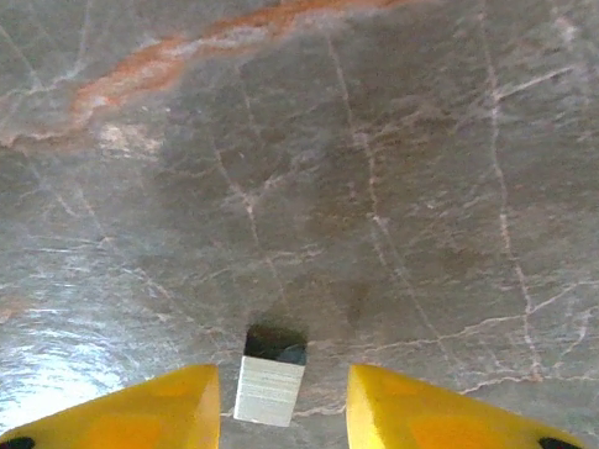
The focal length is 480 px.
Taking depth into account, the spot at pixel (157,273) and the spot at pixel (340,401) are 0.052 m apart.
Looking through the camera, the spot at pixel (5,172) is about 0.079 m away.
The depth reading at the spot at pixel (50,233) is 0.086 m.
